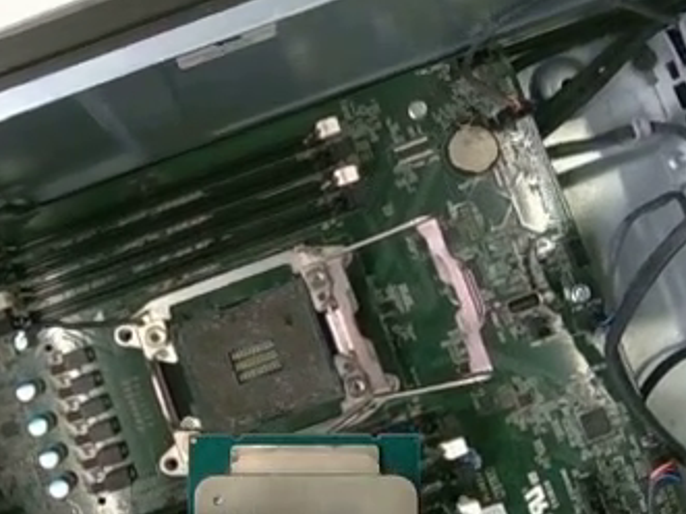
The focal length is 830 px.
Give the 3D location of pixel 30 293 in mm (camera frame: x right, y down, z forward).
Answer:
(-128, 15, 326)

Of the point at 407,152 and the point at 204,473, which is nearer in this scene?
the point at 204,473

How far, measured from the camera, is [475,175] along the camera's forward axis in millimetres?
347

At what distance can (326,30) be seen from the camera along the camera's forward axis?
0.834 feet

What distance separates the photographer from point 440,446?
32.7 centimetres

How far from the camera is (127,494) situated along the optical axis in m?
0.329

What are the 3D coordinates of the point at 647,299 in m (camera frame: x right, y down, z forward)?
(0.129, 0.018, 0.366)

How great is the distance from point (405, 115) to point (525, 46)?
0.212ft

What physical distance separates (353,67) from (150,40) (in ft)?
0.447

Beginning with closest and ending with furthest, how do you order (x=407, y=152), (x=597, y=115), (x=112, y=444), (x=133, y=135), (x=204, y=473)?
(x=204, y=473) → (x=133, y=135) → (x=112, y=444) → (x=407, y=152) → (x=597, y=115)

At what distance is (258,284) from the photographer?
1.105 ft

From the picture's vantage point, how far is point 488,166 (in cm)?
34.6

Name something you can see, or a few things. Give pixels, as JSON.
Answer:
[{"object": "thin dark-metal cpu cover", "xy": [465, 299]}]

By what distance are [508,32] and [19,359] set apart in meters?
0.244

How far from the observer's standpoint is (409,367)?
0.342 metres

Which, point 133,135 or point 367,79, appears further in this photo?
point 367,79

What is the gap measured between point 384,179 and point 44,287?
147 mm

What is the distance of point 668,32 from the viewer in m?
0.350
